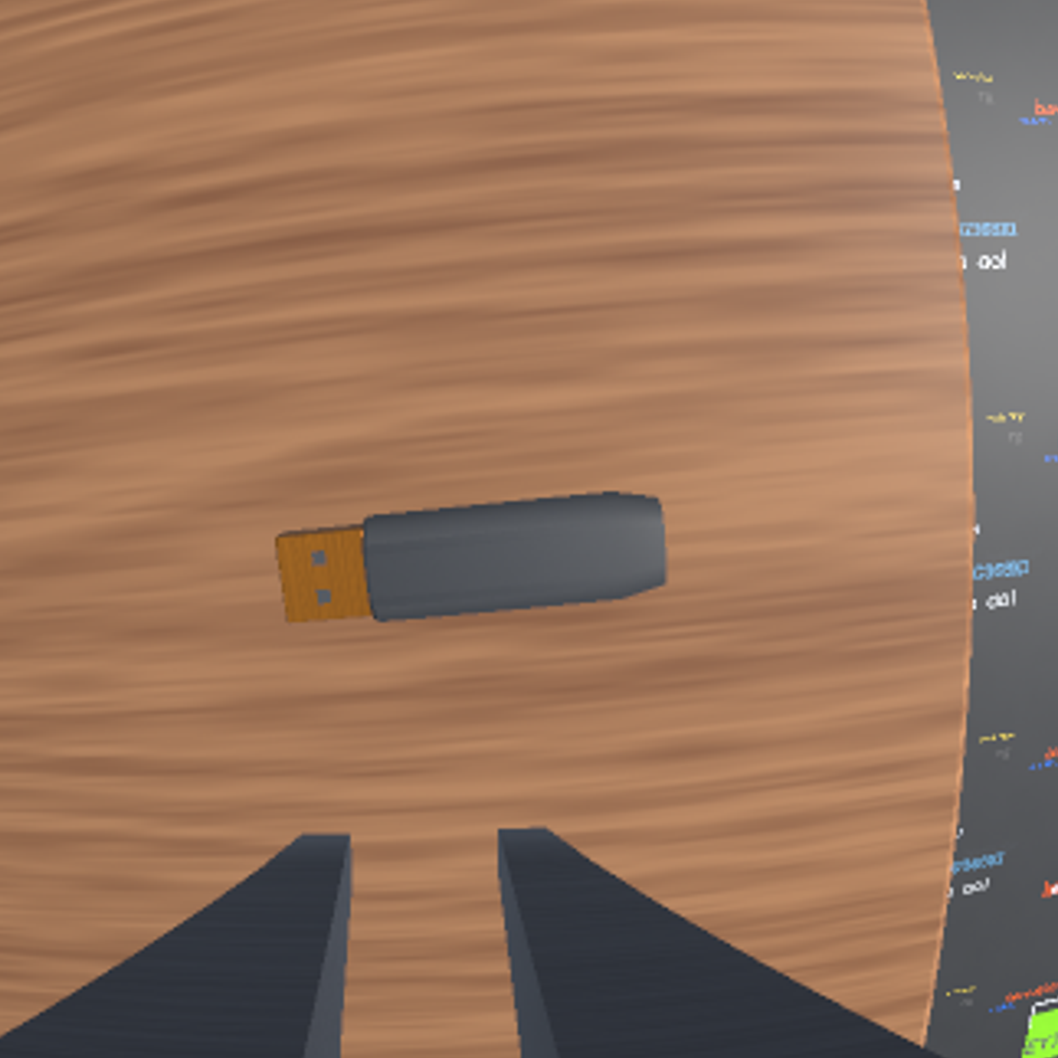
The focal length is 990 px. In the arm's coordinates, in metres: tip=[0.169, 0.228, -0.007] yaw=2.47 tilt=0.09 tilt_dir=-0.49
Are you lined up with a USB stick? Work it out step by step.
USB stick: at (476, 558)
Going straight down, the gripper lands at: (442, 731)
Offset right in the picture ≈ 0.005 m
Offset up in the picture ≈ 0.027 m
Picture right, in the arm's axes = (cos(yaw), sin(yaw)) = (cos(2.47), sin(2.47)) = (-0.783, 0.622)
Picture up, in the arm's axes = (-sin(yaw), cos(yaw)) = (-0.622, -0.783)
Move = offset right * picture right + offset up * picture up = 0.005 * (-0.783, 0.622) + 0.027 * (-0.622, -0.783) = (-0.021, -0.018) m
Goal = tip + move = (0.169, 0.228) + (-0.021, -0.018) = (0.148, 0.210) m
Distance to move = sqrt((-0.021)^2 + (-0.018)^2) = 0.028 m
Lined up (within 0.02 m)? 0.028 >= 0.02, so no
